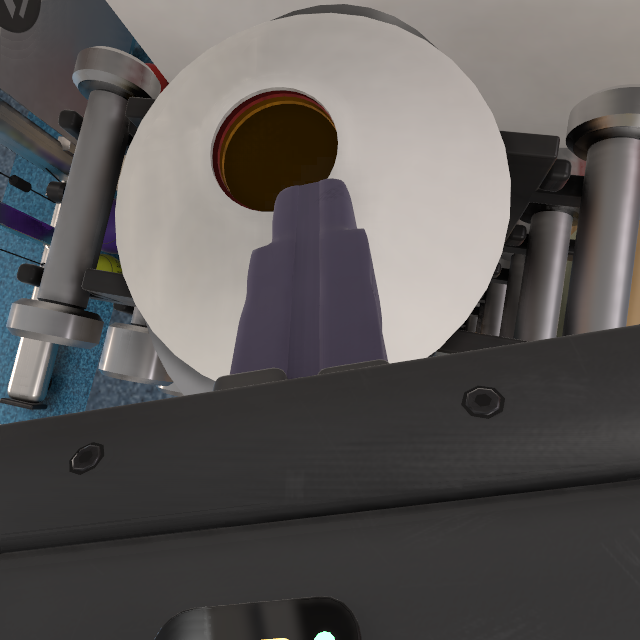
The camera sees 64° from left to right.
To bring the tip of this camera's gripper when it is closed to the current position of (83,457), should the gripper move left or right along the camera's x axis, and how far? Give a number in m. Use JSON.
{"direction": "left", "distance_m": 0.030}

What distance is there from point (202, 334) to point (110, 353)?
0.187m

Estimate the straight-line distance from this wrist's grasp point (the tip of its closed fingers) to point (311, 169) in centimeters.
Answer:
11.4

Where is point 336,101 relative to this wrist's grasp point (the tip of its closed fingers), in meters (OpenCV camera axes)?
(0.007, -0.048, 0.037)

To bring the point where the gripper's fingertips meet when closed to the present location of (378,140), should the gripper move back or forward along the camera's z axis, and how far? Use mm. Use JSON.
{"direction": "forward", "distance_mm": 40}

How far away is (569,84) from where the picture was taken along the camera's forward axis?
2.638 ft

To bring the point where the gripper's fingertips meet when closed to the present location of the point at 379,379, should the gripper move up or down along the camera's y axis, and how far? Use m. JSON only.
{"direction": "down", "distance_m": 0.039}

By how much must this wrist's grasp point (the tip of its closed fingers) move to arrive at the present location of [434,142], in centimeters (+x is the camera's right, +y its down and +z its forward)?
(4.6, -3.9, 5.5)

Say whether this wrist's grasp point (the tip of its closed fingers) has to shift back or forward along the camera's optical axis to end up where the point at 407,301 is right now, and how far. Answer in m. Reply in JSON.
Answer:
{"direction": "forward", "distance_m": 0.056}

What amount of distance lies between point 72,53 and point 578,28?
1236 millimetres

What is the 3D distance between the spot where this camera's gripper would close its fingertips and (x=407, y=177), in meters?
0.061

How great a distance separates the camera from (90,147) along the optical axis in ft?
0.991

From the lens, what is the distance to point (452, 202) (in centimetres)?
20.6

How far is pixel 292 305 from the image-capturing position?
0.103 metres

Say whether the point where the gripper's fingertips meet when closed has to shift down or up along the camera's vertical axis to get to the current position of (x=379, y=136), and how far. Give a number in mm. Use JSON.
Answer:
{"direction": "up", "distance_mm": 37}

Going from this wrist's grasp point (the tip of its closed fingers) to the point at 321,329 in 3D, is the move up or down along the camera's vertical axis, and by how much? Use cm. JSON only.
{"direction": "down", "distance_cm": 3.3}

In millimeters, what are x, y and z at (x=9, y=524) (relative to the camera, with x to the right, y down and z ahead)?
(-37, 25, 62)

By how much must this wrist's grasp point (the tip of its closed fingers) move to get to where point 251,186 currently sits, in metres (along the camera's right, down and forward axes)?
(-0.034, -0.036, 0.109)

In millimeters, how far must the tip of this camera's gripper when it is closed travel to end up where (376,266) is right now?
53

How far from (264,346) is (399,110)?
0.143m
